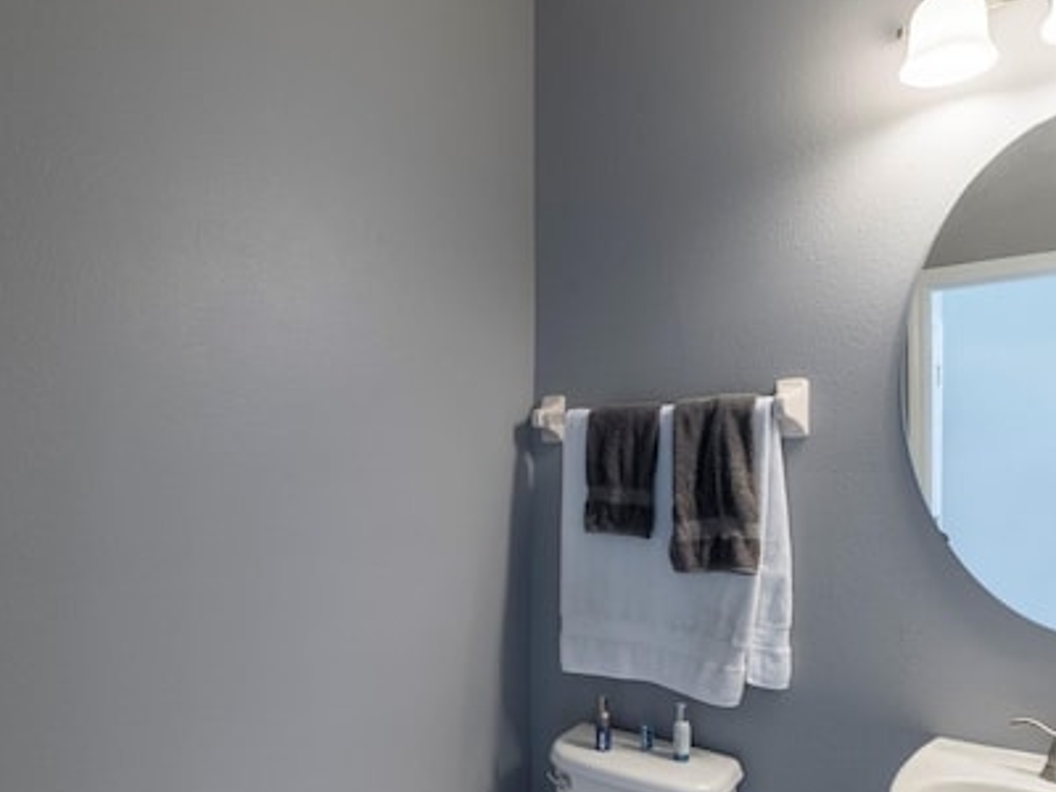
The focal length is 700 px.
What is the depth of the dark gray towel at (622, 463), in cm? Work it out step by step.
Edge pixels: (623, 406), (621, 536)
True size ≈ 28.5 cm
Apparent size = sqrt((623 - 621)^2 + (536 - 406)^2) = 130 px
Depth = focal length * true size / apparent size = 700 * 28.5 / 130 = 153.5 cm
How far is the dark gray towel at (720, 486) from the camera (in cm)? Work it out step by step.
Edge pixels: (715, 396), (714, 573)
True size ≈ 35.6 cm
Apparent size = sqrt((715 - 714)^2 + (573 - 396)^2) = 177 px
Depth = focal length * true size / apparent size = 700 * 35.6 / 177 = 140.8 cm
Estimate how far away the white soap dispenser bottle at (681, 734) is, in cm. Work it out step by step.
Edge pixels: (681, 701), (681, 761)
True size ≈ 12.5 cm
Apparent size = 761 - 701 = 60 px
Depth = focal length * true size / apparent size = 700 * 12.5 / 60 = 145.8 cm
